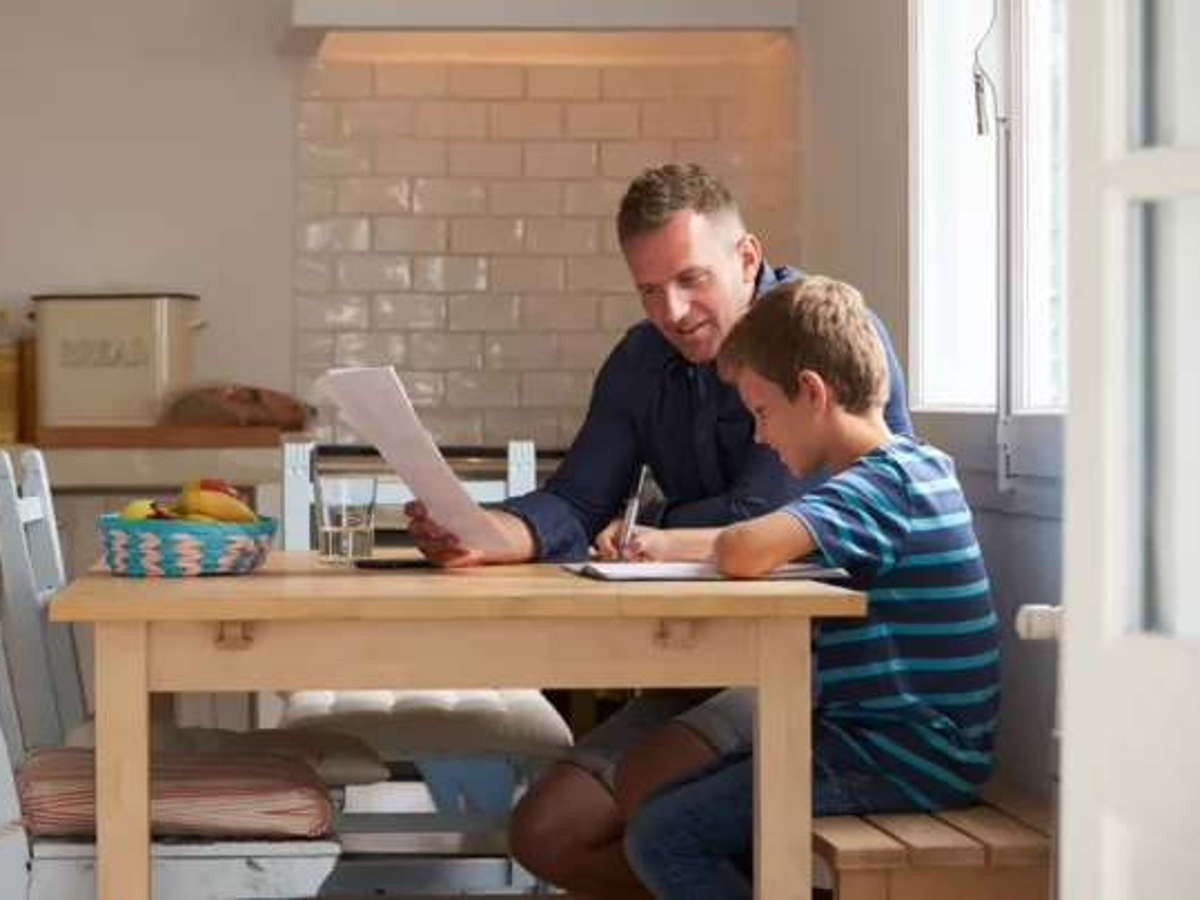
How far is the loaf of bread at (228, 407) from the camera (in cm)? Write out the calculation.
Edge pixels: (168, 404), (313, 411)
Physical size: about 33.0 cm
Size in the image = sqrt((313 - 168)^2 + (411 - 404)^2) = 145 px
Focal length: about 2220 px
Distance = focal length * physical size / size in the image = 2220 * 33.0 / 145 = 505.2 cm
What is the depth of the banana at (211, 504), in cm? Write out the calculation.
Edge pixels: (175, 504), (254, 512)
Physical size: about 10.5 cm
Size in the image = sqrt((254 - 175)^2 + (512 - 504)^2) = 79 px
Distance = focal length * physical size / size in the image = 2220 * 10.5 / 79 = 295.1 cm
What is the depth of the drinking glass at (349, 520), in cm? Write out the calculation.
Edge pixels: (343, 476), (343, 563)
Physical size: about 12.2 cm
Size in the image = 563 - 476 = 87 px
Distance = focal length * physical size / size in the image = 2220 * 12.2 / 87 = 311.3 cm
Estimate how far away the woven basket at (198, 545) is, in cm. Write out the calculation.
Edge pixels: (102, 544), (271, 547)
Physical size: about 21.7 cm
Size in the image = sqrt((271 - 102)^2 + (547 - 544)^2) = 169 px
Distance = focal length * physical size / size in the image = 2220 * 21.7 / 169 = 285.1 cm
